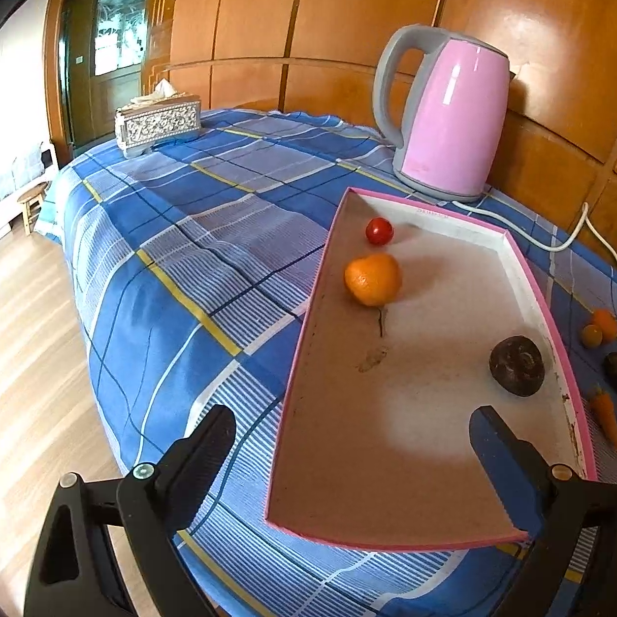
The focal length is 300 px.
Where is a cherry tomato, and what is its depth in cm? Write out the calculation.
Pixel: (379, 231)
Edges: (368, 242), (389, 221)
Apparent size = sqrt((389 - 368)^2 + (242 - 221)^2) = 30 px
True size ≈ 2.8 cm
Distance = focal length * true size / apparent size = 300 * 2.8 / 30 = 28.0 cm
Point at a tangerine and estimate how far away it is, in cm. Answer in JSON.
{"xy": [372, 279], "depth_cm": 20.1}
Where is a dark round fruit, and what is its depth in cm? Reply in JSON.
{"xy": [517, 365], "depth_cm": 18.1}
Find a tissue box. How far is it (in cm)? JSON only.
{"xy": [157, 123], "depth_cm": 38.8}
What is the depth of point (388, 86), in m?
0.30
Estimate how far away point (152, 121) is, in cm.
37.7
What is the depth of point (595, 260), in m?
0.40
